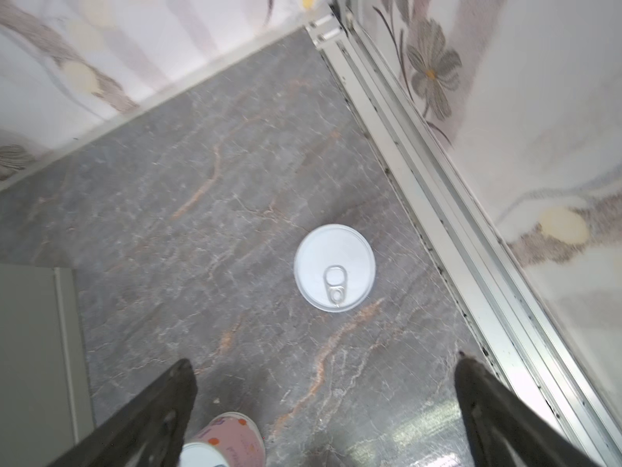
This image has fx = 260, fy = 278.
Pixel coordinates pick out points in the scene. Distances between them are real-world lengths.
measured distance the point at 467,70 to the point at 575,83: 10.5cm
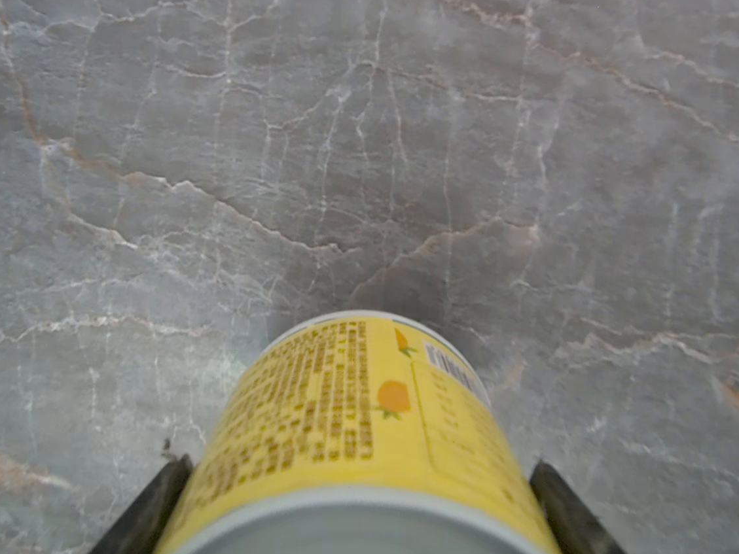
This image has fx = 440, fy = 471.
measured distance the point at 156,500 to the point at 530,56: 13.8cm
